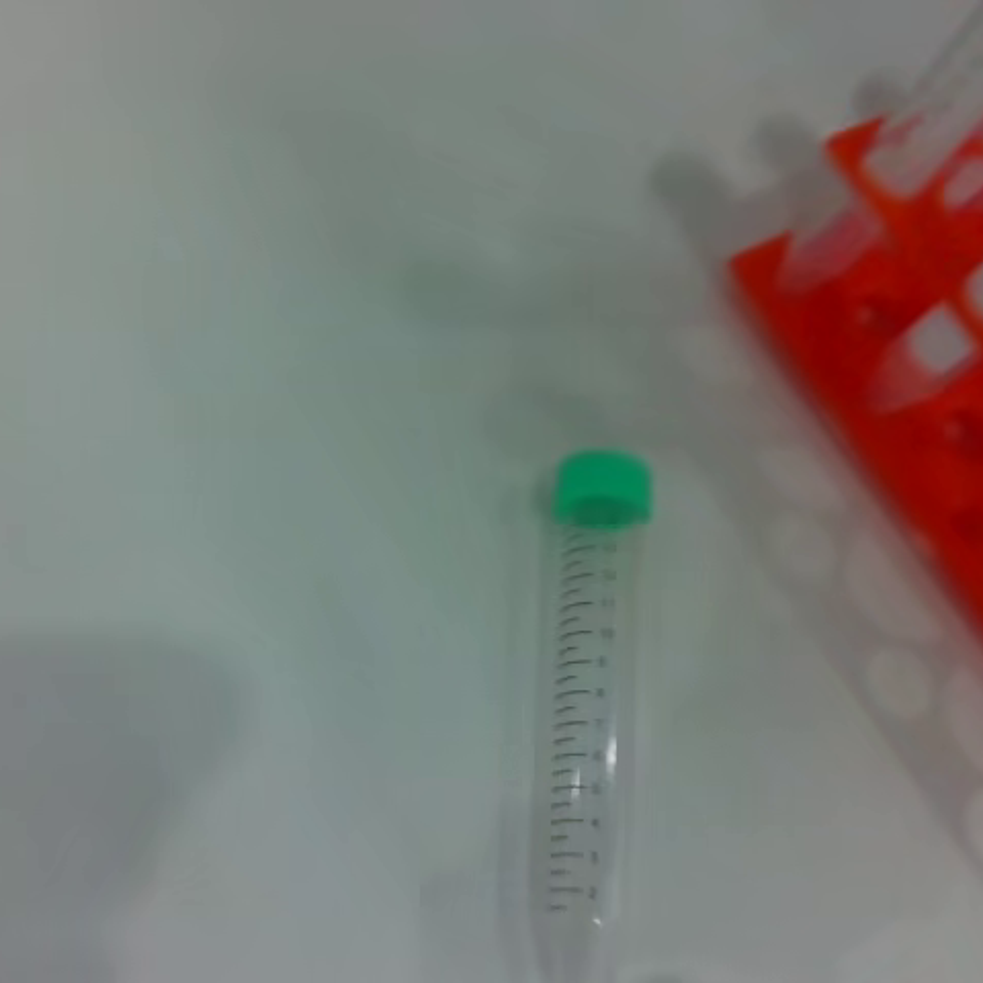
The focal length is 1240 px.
Q1. In the real world, how wide is the green cap @ (605, 486) in cm? A rough figure will do. Just the number.
A1. 2

